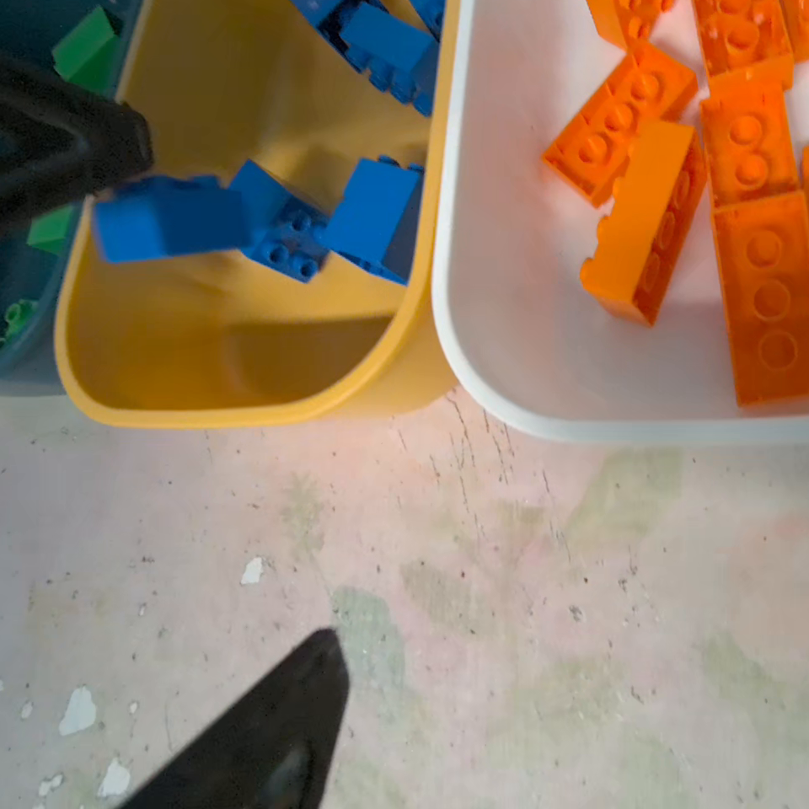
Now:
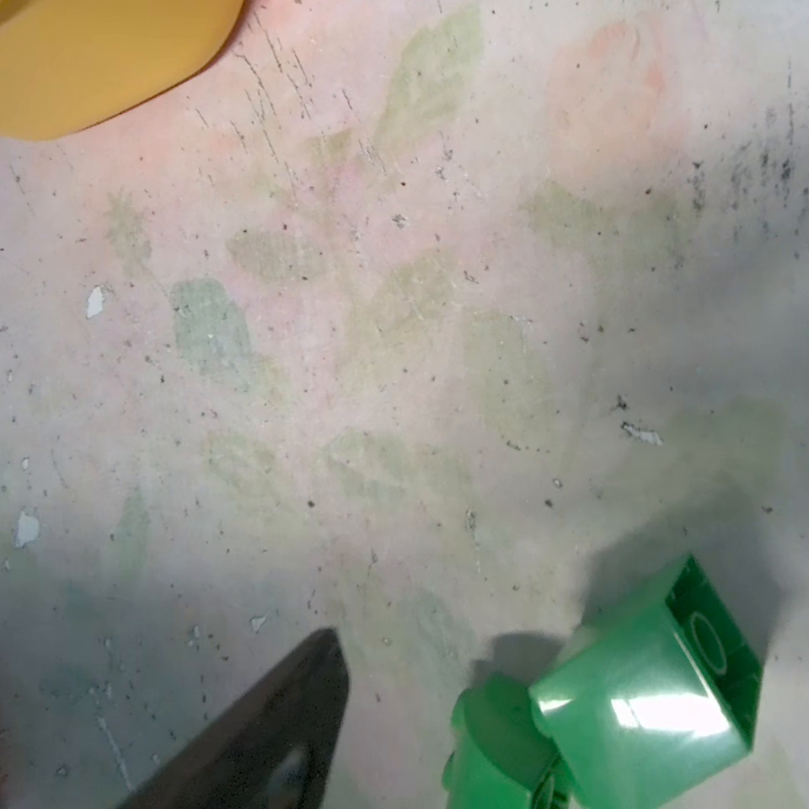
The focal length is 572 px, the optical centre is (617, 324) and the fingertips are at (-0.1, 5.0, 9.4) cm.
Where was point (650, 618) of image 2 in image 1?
out of view
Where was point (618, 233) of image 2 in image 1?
[783, 708]
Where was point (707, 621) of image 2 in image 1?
out of view
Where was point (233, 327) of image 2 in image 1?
[390, 652]
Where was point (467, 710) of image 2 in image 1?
out of view
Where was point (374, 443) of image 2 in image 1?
out of view
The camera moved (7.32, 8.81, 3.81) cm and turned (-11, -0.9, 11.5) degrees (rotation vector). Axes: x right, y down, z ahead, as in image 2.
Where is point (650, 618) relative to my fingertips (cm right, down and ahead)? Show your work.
Same point in image 1: out of view, so can't triangulate
Depth: about 11.9 cm
Right of the camera: about 0.7 cm
Down from the camera: about 5.7 cm
From the fingertips = (right, down, depth) - fingertips = (0.7, 5.7, 11.9) - (-0.1, 5.0, 9.4) = (0.8, 0.7, 2.5) cm
Is that point where the fingertips would close? no
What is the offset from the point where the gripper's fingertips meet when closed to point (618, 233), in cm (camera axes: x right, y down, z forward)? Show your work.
Same point in image 1: (783, 708)
Lens distortion: small, but non-square pixels can throw off triangulation
Depth: about 15.8 cm
Right of the camera: about 0.0 cm
Down from the camera: about -2.3 cm
From the fingertips = (right, down, depth) - fingertips = (0.0, -2.3, 15.8) - (-0.1, 5.0, 9.4) = (0.1, -7.3, 6.4) cm
Is that point where the fingertips would close? no
